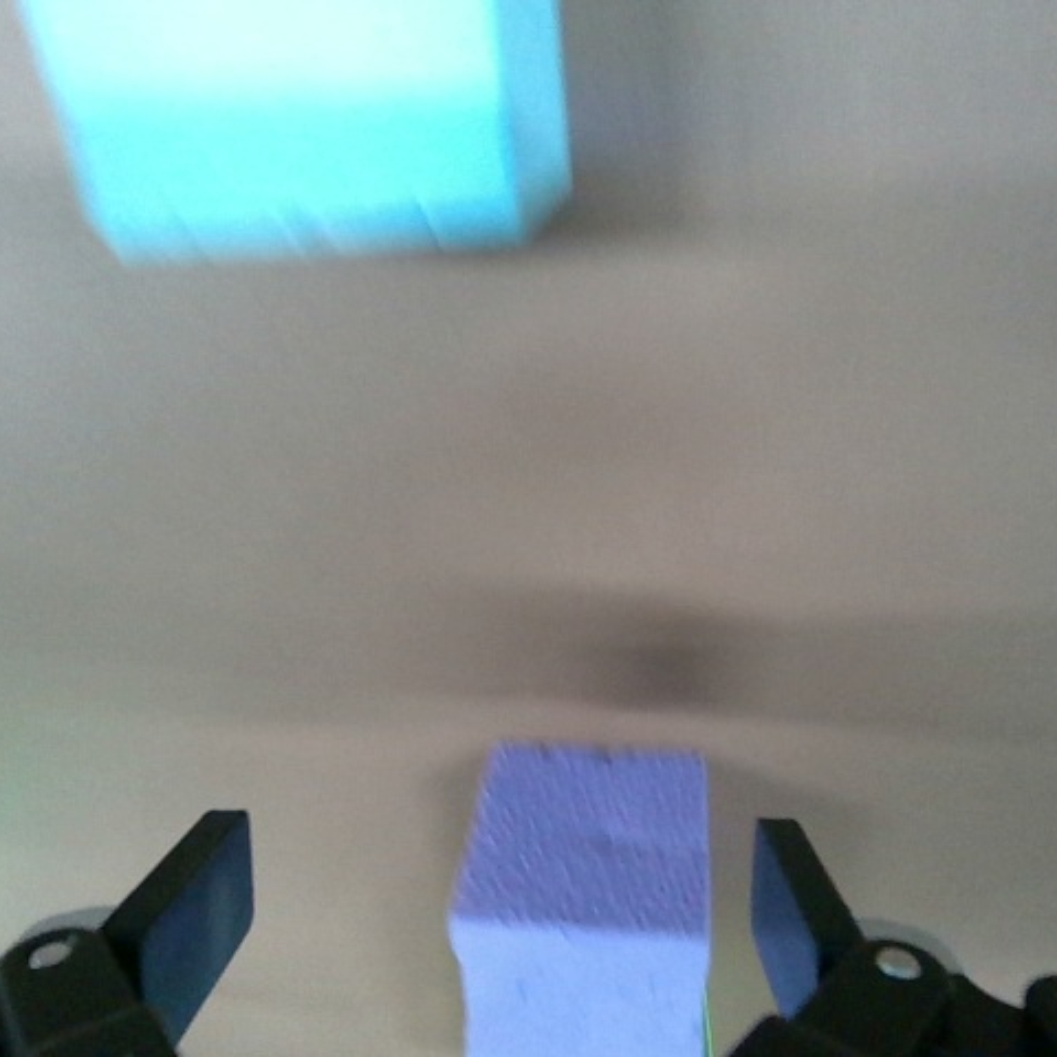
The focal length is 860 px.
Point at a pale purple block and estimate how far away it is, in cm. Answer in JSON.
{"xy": [582, 892], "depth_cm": 18.0}
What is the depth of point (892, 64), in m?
0.14
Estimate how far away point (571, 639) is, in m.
0.21
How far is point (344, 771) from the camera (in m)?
0.24
